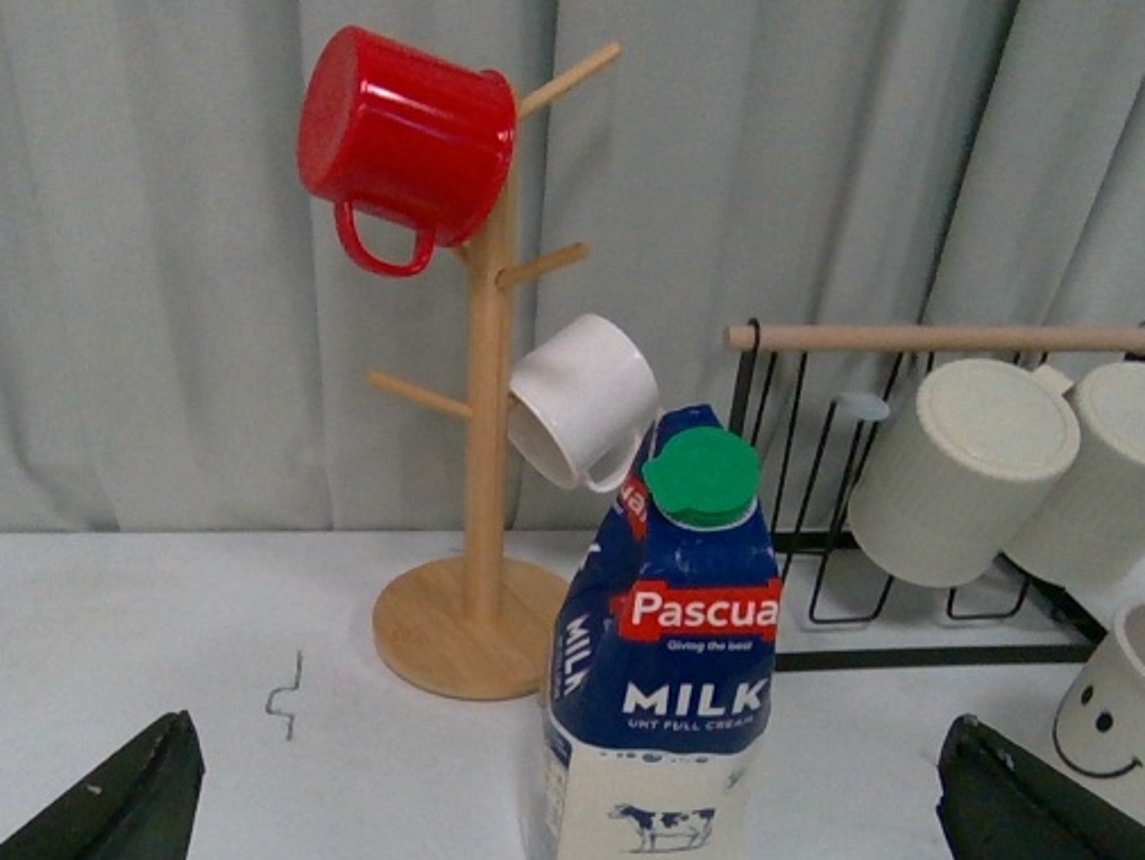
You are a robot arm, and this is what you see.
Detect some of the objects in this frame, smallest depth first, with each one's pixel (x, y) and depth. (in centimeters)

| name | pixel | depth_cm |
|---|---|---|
| red mug | [393, 130] | 34.1 |
| white mug | [980, 445] | 41.5 |
| white mug | [586, 400] | 45.5 |
| wooden mug tree | [477, 622] | 51.7 |

